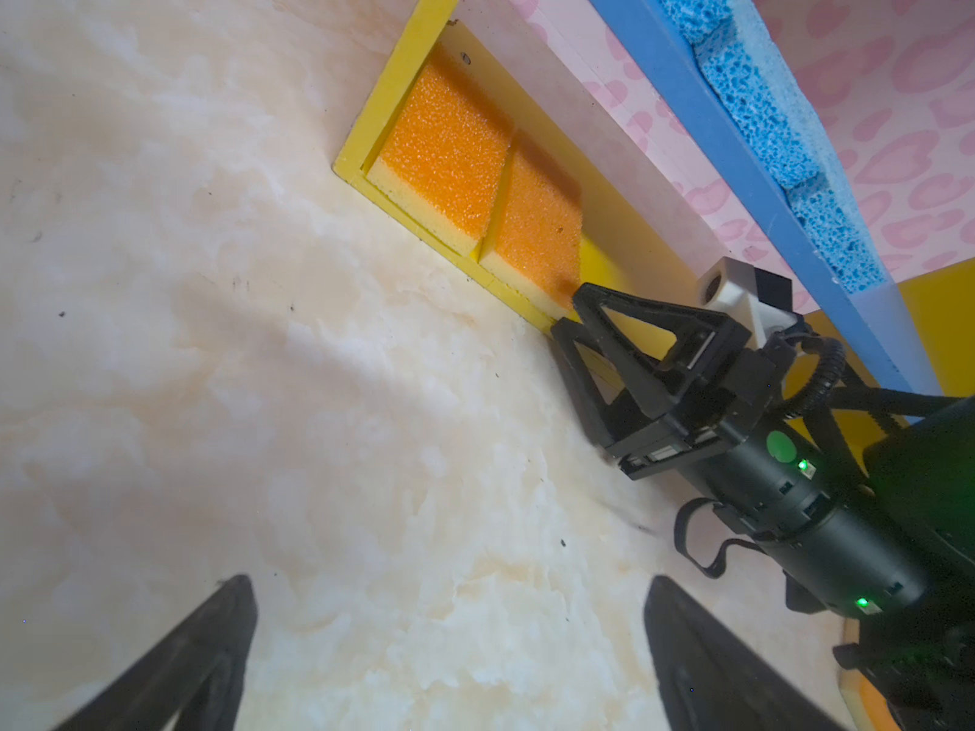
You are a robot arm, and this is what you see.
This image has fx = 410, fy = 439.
1. In a left-to-right mirrored copy of this picture, which half holds the blue sponge at x=748, y=74: right or left?
left
2. If you tore the picture into two strips with a vertical tear separating the orange sponge at x=435, y=171 from the blue sponge at x=748, y=74, which strip would the blue sponge at x=748, y=74 be on, the left or right strip?
right
